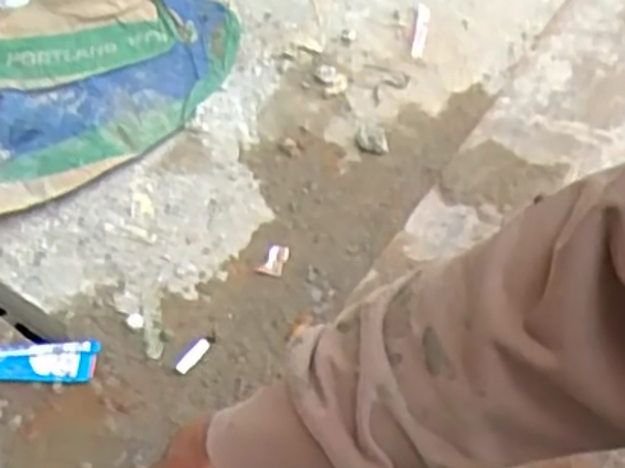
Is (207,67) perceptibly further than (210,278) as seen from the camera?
Yes

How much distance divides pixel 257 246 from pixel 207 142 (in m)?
0.11

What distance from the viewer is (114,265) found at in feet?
2.34

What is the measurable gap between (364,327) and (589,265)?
10.4cm

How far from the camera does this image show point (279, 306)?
69.7 cm

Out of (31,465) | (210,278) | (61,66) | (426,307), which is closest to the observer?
(426,307)

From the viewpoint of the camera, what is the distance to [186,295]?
2.302ft

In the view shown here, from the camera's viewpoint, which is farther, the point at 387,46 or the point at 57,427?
the point at 387,46

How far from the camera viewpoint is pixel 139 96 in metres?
0.78

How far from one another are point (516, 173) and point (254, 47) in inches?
10.75

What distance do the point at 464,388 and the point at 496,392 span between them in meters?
0.01

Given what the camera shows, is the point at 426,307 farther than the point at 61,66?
No

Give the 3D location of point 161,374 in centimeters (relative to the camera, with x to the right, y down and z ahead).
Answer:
(-11.7, 10.9, 66.8)

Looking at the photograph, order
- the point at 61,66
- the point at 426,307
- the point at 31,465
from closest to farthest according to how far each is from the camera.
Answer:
the point at 426,307
the point at 31,465
the point at 61,66

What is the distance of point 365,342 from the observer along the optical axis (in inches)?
15.30

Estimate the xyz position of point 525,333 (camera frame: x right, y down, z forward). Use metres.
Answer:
(0.087, 0.041, 0.355)

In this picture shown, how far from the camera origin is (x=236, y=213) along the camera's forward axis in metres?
0.74

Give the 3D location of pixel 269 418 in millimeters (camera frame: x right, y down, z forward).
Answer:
(-20, 89, 414)

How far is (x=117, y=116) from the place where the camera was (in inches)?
30.14

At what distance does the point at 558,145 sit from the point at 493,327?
0.47 metres

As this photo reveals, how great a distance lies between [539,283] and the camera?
0.36 meters

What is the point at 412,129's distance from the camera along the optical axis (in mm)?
790

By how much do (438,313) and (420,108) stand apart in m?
0.45
